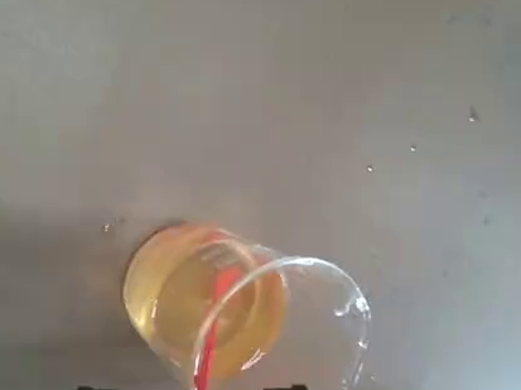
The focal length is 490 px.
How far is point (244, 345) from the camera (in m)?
0.25
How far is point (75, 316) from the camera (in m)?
0.24
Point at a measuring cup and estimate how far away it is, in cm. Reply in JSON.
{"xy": [246, 330], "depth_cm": 25.3}
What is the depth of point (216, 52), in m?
0.24
